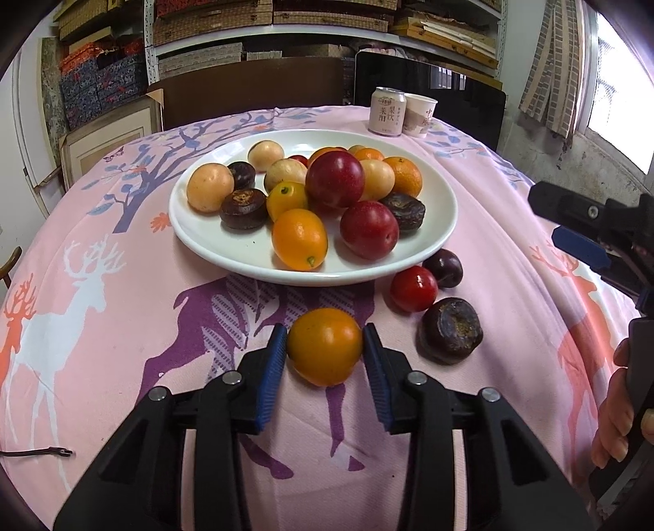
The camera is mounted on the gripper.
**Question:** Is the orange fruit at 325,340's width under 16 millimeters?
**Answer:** no

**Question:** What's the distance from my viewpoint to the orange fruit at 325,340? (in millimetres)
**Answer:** 109 millimeters

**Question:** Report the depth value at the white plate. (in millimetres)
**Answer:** 173 millimeters

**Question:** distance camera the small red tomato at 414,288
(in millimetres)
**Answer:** 144 millimeters

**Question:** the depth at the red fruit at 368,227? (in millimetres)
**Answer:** 152 millimeters

